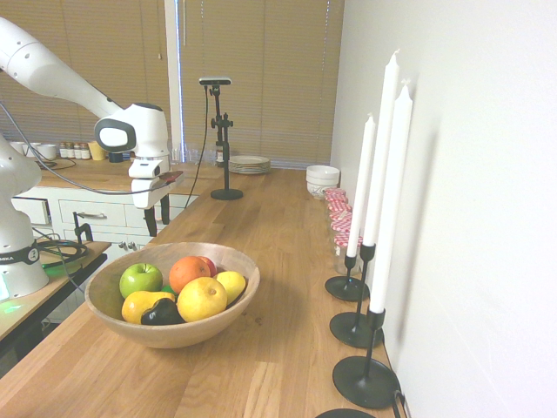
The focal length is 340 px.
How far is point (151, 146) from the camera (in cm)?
87.2
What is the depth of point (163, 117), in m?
0.88
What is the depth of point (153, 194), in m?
0.89
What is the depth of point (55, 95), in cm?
86.9
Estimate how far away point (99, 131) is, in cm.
84.3
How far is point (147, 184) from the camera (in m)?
0.85
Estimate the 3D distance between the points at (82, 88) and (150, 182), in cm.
32.6
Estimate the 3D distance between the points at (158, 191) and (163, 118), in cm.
19.2
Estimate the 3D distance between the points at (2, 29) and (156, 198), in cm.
50.4
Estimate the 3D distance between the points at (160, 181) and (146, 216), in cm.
10.3
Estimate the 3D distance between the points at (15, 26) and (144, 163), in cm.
41.6
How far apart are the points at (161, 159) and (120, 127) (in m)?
0.12
